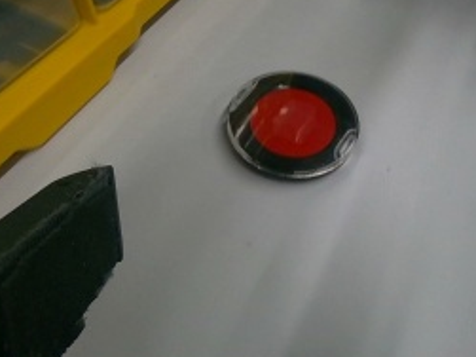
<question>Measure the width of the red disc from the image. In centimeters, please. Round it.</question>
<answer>roughly 4 centimetres</answer>
